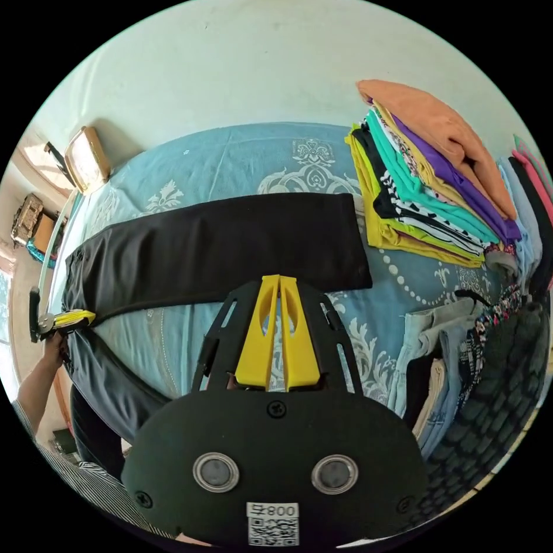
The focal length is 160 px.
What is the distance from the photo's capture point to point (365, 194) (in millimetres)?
283

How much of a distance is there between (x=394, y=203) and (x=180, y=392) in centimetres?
48.0

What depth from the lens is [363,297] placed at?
0.772 feet

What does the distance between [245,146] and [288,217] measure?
0.279m

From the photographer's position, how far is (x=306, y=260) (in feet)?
0.837

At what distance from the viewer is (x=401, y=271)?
24.2 cm

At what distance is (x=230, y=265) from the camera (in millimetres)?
267

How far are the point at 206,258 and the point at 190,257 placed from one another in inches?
1.30

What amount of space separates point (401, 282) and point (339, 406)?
277 mm

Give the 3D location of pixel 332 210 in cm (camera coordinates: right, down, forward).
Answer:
(9.9, -11.8, 27.3)

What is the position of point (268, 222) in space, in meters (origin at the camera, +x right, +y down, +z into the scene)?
(-0.015, -0.095, 0.281)

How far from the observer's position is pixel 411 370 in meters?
0.153

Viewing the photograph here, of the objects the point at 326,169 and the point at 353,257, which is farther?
the point at 326,169

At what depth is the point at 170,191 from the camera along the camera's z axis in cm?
34.5

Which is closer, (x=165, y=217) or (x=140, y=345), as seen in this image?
(x=140, y=345)

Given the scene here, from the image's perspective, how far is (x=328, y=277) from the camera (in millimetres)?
243

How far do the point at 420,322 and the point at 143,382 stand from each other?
501 mm

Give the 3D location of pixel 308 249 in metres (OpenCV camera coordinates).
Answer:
(0.051, -0.044, 0.259)

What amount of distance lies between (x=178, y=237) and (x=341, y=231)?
0.308 metres

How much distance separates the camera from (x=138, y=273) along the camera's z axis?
0.280 meters
